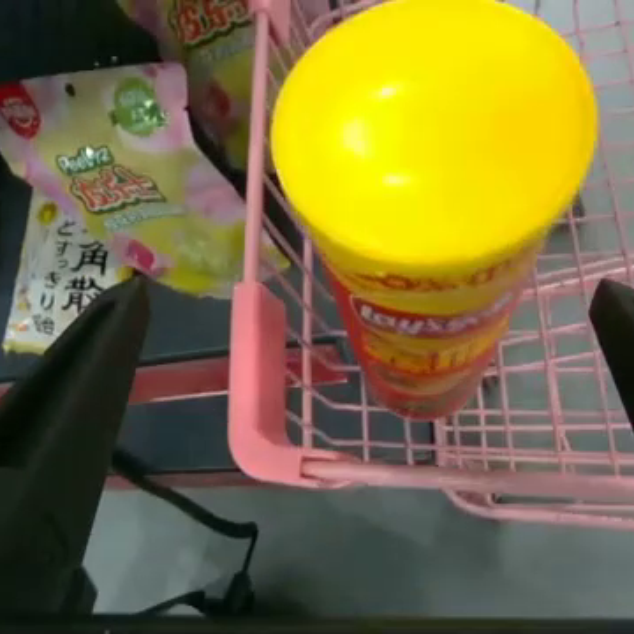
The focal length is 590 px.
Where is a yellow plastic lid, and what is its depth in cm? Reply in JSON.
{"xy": [434, 125], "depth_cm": 12.9}
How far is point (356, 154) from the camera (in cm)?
13.1
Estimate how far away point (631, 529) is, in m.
0.693
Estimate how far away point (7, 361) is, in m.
0.562
